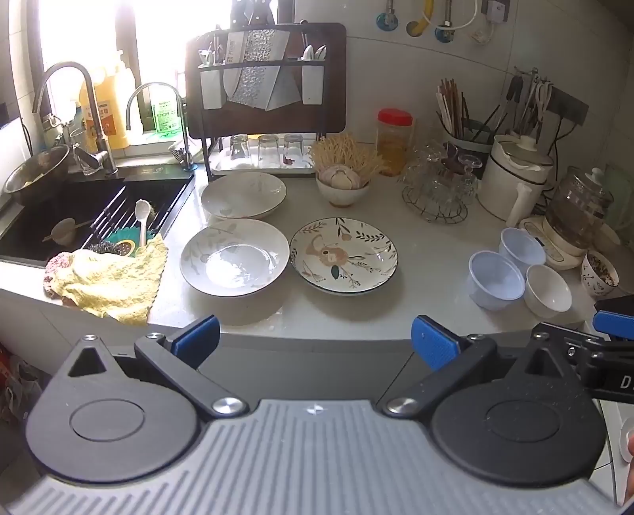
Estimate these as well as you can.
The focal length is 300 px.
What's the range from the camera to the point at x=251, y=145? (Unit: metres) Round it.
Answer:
0.74 m
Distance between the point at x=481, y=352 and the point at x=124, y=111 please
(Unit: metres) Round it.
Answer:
1.03 m
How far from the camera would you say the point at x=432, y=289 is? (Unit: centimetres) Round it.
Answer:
48 cm
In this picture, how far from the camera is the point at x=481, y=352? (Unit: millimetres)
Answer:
79 mm
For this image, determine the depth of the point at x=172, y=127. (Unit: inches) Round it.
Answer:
32 in
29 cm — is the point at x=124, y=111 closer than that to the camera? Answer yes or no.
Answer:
no
